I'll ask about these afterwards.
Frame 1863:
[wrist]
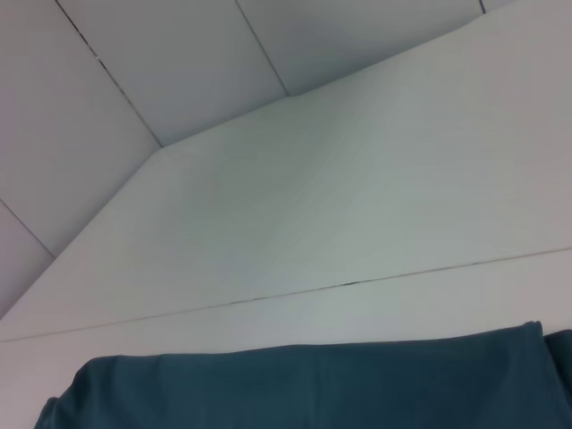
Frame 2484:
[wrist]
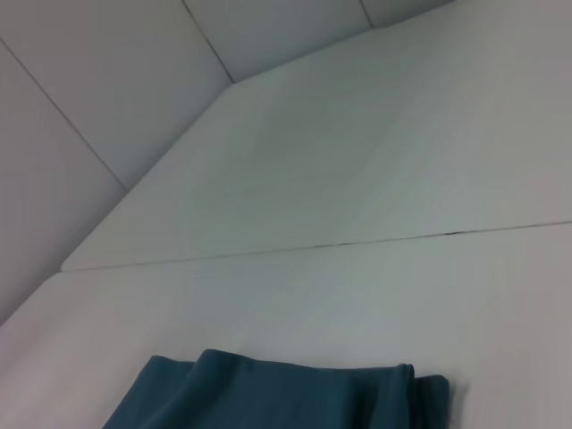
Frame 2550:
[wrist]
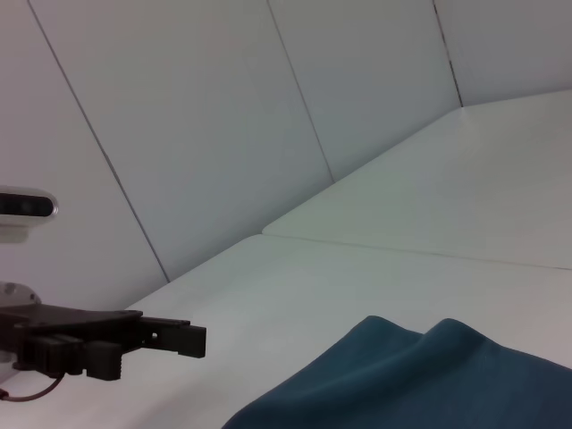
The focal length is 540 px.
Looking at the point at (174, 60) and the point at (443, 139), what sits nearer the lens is the point at (174, 60).
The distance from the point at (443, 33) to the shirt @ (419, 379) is 95 cm.
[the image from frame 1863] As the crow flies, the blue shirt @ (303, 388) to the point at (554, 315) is 19 cm.
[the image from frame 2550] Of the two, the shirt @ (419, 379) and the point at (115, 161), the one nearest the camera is the shirt @ (419, 379).
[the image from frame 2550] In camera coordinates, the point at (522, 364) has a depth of 40 cm.
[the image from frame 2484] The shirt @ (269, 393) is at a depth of 38 cm.
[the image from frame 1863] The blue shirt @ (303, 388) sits 43 cm from the camera.
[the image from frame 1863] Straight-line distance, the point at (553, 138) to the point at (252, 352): 35 cm.
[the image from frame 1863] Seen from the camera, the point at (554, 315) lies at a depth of 37 cm.
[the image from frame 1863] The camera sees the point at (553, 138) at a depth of 52 cm.
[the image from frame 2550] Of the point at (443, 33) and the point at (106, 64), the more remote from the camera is the point at (443, 33).
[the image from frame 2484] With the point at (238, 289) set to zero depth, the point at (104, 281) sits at 20 cm.
